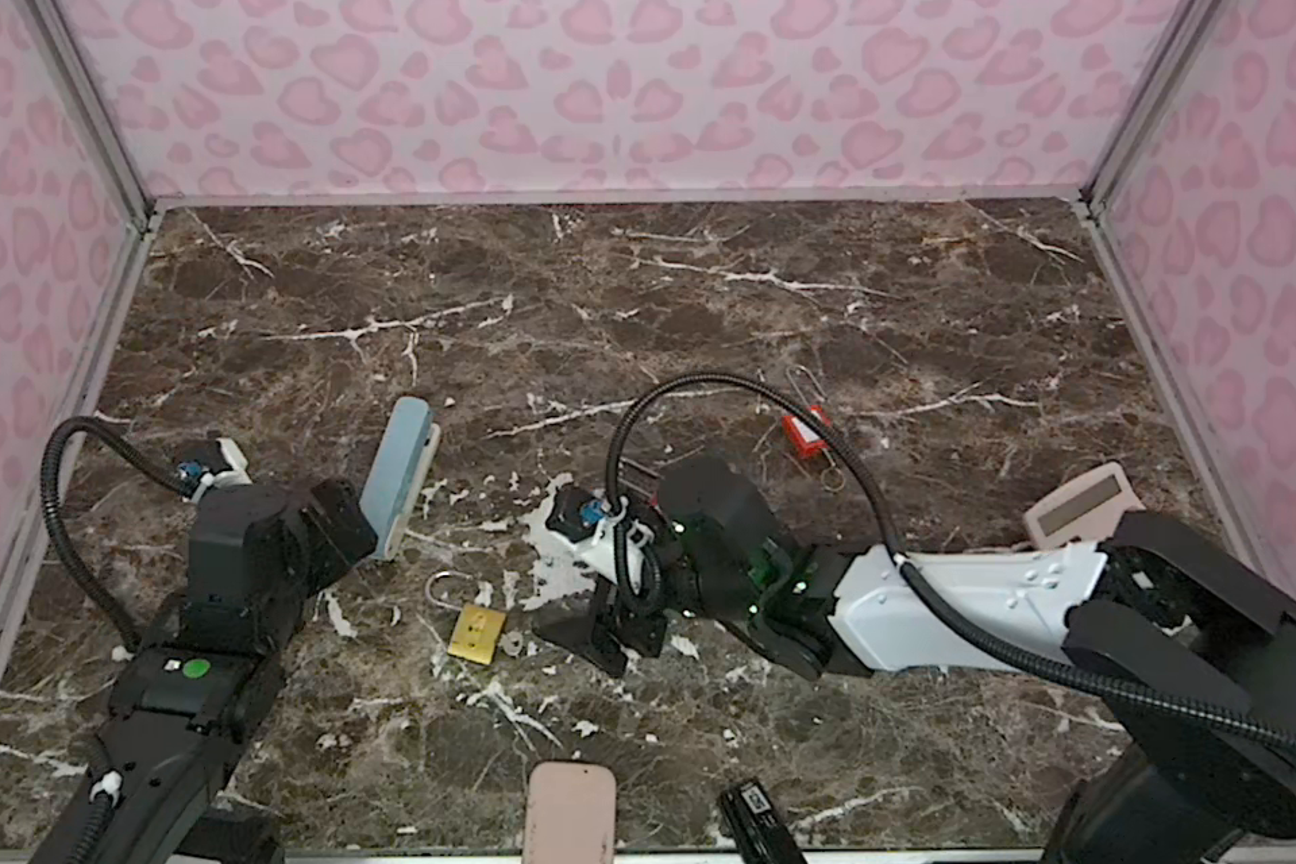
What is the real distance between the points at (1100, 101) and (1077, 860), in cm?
83.5
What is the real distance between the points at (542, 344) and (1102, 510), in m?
0.566
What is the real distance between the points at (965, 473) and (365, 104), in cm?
75.6
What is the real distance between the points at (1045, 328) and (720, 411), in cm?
38.0
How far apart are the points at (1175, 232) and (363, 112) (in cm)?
93.6
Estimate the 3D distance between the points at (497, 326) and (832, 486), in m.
0.387
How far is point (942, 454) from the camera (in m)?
1.006
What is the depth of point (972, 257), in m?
1.170
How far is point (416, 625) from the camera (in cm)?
89.8
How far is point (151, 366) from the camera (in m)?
1.082
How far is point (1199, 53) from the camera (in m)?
1.065
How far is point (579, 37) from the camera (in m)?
1.099
